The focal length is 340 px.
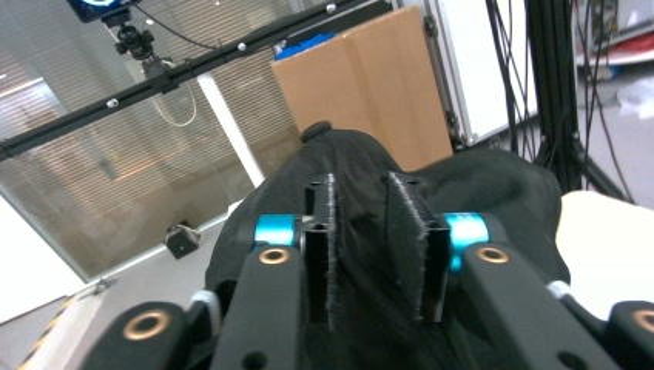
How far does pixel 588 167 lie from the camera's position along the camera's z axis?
112.0cm

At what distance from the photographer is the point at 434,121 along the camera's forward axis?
1787mm

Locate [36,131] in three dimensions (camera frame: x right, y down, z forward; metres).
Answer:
(-0.711, -0.129, 0.815)

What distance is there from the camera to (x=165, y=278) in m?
2.22

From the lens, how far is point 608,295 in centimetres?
32.8

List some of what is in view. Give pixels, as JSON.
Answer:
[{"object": "black fabric", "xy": [492, 193]}]

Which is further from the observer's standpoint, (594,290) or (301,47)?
(301,47)

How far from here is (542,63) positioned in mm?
1036

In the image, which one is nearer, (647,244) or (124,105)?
(647,244)

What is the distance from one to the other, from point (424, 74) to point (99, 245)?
253.7 centimetres

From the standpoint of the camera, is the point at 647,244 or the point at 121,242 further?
the point at 121,242

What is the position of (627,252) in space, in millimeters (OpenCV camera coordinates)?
(326, 73, 361)

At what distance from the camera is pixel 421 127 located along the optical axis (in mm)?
1785

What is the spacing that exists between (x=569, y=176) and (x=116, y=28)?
1412 millimetres

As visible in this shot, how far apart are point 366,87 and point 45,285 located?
9.205 feet

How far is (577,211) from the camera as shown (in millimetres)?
440

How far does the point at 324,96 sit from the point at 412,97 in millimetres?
459

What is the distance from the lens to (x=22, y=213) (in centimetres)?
227.2
